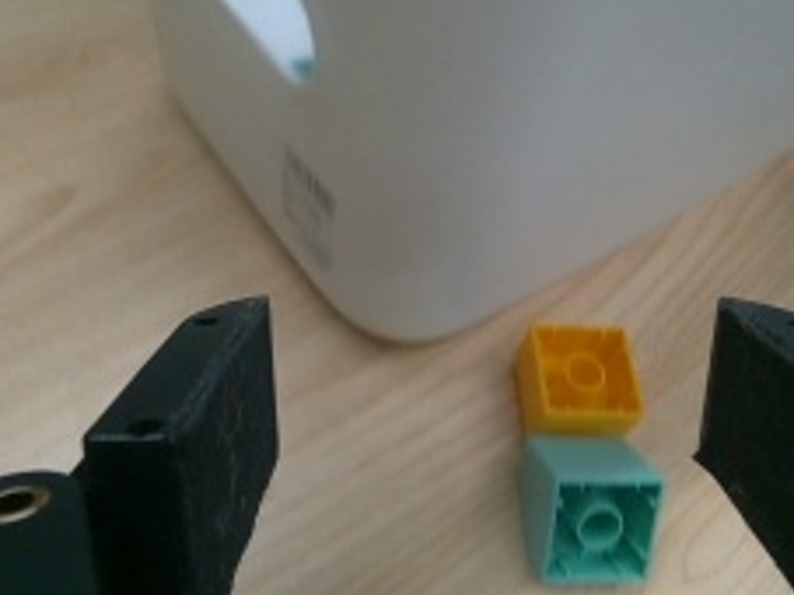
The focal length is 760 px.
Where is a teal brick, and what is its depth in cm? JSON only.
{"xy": [589, 481], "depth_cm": 20.2}
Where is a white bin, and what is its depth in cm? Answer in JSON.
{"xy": [473, 89], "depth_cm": 14.9}
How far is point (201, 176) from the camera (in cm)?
27.5
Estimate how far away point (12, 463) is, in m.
0.208
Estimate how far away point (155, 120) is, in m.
0.285
